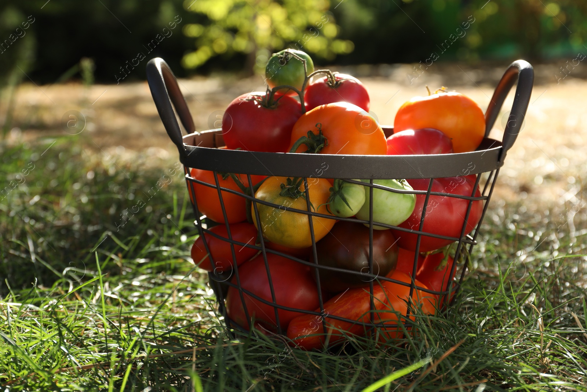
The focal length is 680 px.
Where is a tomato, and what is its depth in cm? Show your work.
Pixel: (337, 307)
Endpoints: (292, 340), (385, 293)
Apparent size = sqrt((385 - 292)**2 + (340 - 293)**2) = 104 px
True size ~ 9.1 cm
Distance from the camera = focal length * true size / apparent size = 680 * 9.1 / 104 = 59.5 cm
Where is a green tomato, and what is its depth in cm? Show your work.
Pixel: (389, 203)
Endpoints: (357, 216), (414, 194)
Apparent size = sqrt((414 - 357)**2 + (216 - 194)**2) = 61 px
True size ~ 5.2 cm
Distance from the camera = focal length * true size / apparent size = 680 * 5.2 / 61 = 58.0 cm
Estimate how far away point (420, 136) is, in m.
0.635
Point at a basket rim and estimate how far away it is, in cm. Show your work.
Pixel: (334, 164)
Endpoints: (179, 157), (501, 164)
Apparent size = sqrt((501 - 179)**2 + (164 - 157)**2) = 322 px
True size ~ 25.9 cm
Distance from the camera = focal length * true size / apparent size = 680 * 25.9 / 322 = 54.7 cm
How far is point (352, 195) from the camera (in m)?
0.560
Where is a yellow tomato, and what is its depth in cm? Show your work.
Pixel: (293, 220)
Endpoints: (251, 208), (331, 214)
Apparent size = sqrt((331 - 251)**2 + (214 - 208)**2) = 80 px
True size ~ 6.7 cm
Distance from the camera = focal length * true size / apparent size = 680 * 6.7 / 80 = 57.0 cm
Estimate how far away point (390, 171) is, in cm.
54.4
